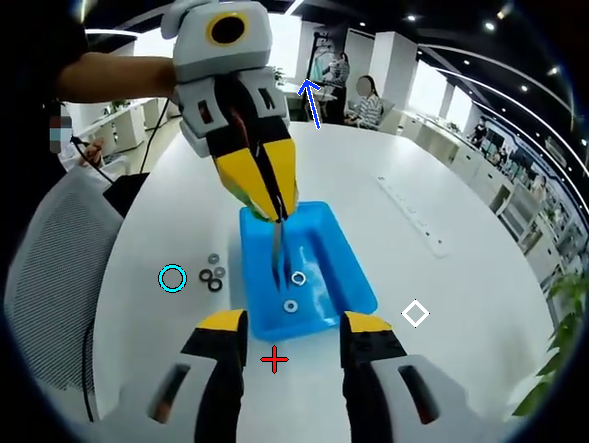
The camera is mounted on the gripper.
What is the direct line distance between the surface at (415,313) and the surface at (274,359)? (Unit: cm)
around 19.6 cm
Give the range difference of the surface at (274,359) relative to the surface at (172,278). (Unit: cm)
around -4.7 cm
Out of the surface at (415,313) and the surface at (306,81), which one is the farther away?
the surface at (306,81)
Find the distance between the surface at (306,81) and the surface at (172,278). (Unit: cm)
around 195.2 cm
